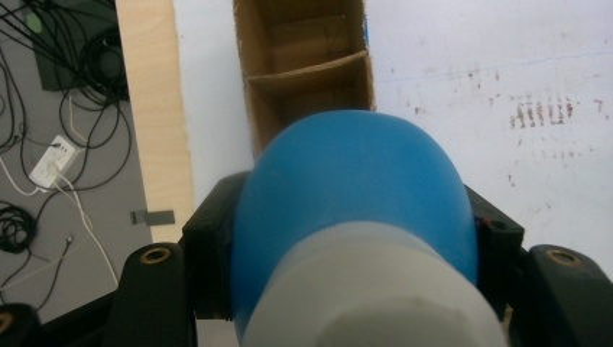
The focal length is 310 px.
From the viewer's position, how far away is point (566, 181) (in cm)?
38.7

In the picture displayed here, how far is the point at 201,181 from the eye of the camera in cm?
43.6

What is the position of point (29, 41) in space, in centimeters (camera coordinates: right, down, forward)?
(-97.2, -46.8, 109.6)

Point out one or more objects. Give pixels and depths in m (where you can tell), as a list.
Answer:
- bottle (354,188): 0.070 m
- box (304,61)

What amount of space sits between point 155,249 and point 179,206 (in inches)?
16.24

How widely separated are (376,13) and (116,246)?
48.79 inches

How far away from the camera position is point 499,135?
384mm

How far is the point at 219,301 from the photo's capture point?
0.08m

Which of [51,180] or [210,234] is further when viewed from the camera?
[51,180]

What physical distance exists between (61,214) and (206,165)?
1.13 m

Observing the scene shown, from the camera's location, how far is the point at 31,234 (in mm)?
1222

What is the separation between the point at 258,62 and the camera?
0.30 meters

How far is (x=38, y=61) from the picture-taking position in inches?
44.19

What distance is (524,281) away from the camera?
0.227 feet

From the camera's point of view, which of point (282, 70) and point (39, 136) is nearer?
point (282, 70)

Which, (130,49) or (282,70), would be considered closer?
(282,70)

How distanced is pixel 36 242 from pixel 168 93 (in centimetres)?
122.9

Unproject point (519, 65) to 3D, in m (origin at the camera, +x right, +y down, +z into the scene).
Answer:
(0.257, -0.131, 0.375)
